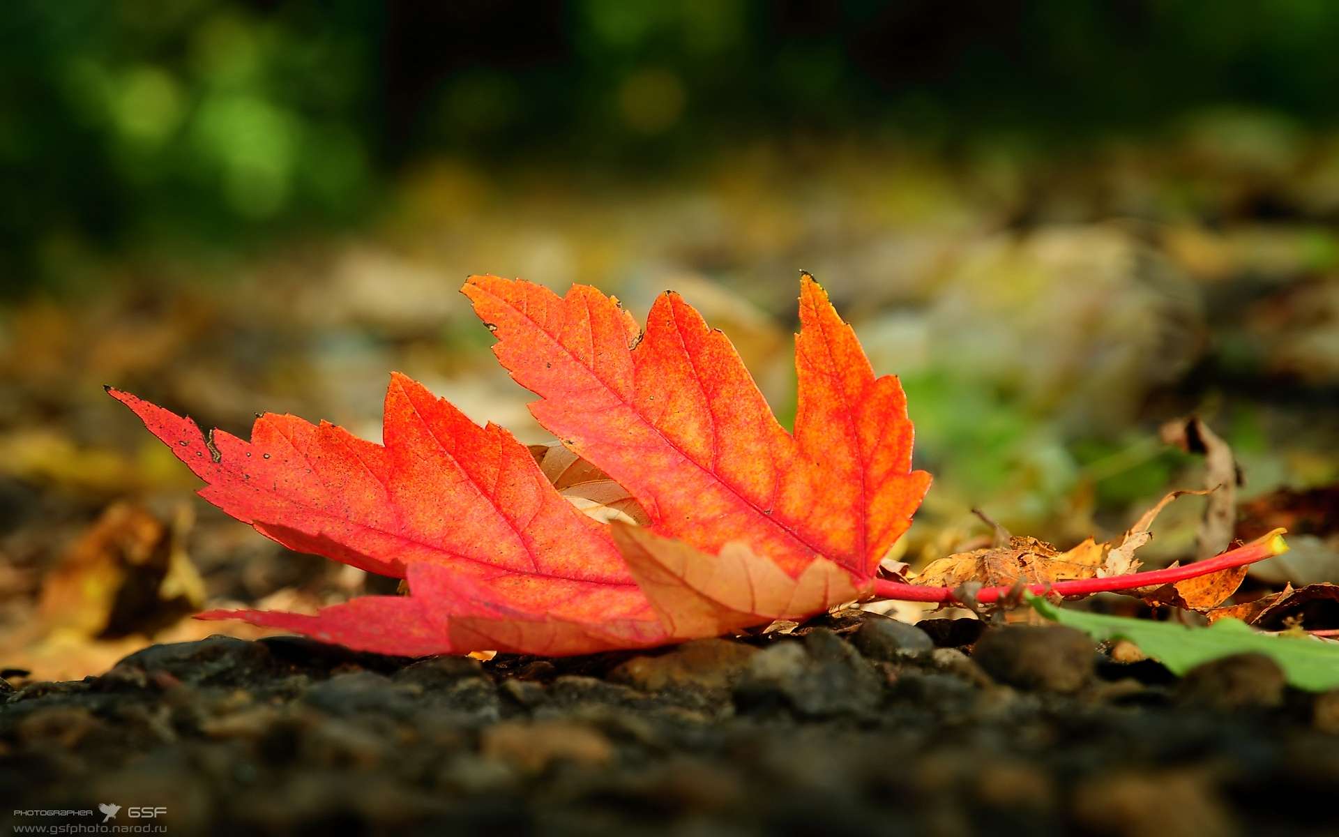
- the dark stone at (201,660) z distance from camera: 15.4 centimetres.
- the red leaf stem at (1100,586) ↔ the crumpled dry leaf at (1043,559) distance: 1.1 centimetres.
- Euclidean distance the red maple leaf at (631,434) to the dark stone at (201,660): 4.8 centimetres.
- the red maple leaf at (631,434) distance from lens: 15.6 centimetres.
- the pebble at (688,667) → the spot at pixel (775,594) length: 1.2 centimetres.
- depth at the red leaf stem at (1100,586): 15.3 centimetres.
